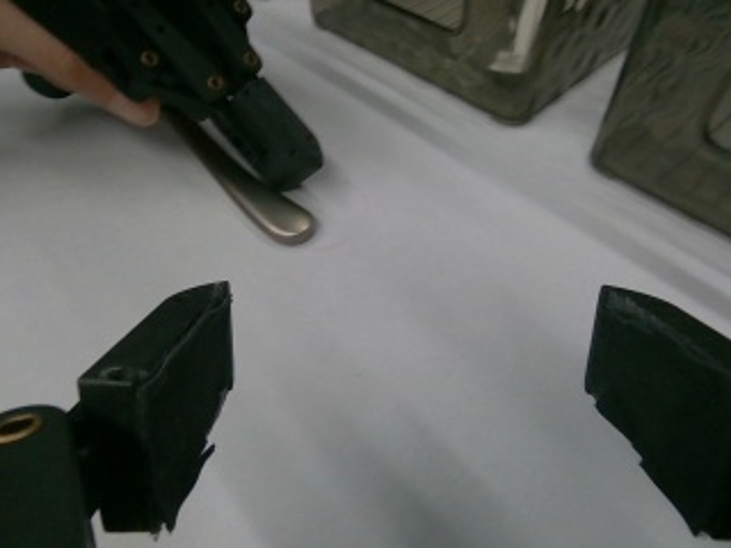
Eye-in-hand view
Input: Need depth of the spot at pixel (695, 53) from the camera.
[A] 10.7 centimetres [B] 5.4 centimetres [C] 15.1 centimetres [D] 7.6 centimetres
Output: [C]
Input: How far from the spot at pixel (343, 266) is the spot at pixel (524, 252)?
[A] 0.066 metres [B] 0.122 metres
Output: [A]
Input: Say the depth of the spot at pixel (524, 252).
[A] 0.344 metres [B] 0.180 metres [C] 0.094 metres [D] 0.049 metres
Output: [B]
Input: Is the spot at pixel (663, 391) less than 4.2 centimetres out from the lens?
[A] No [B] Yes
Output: [A]
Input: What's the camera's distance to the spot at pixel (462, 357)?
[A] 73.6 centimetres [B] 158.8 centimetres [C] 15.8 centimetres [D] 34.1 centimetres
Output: [C]
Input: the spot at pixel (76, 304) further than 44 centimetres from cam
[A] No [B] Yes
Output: [A]
